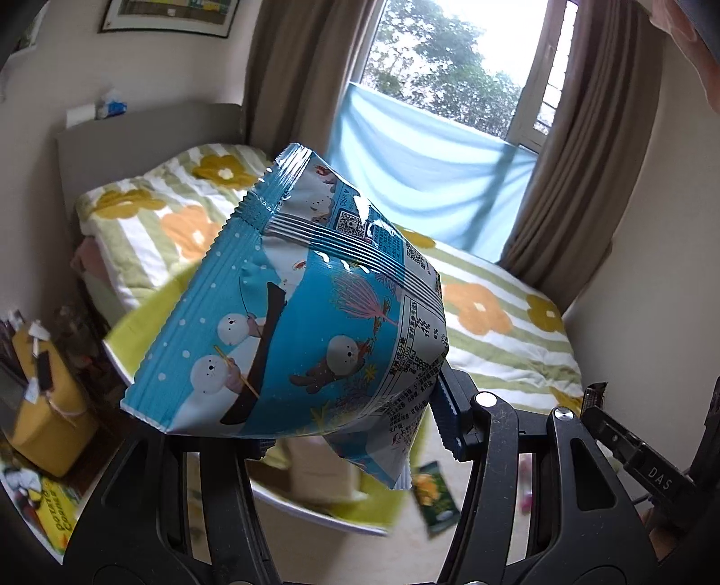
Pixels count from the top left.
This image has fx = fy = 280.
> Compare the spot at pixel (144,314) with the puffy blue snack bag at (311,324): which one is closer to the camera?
The puffy blue snack bag at (311,324).
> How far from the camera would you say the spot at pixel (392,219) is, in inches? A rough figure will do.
61 in.
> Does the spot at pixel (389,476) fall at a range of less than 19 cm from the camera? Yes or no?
Yes.
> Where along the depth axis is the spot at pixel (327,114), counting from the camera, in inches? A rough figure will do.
49 in.
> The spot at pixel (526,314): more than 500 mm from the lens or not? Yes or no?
Yes.
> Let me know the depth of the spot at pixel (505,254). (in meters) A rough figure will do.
1.28 m.
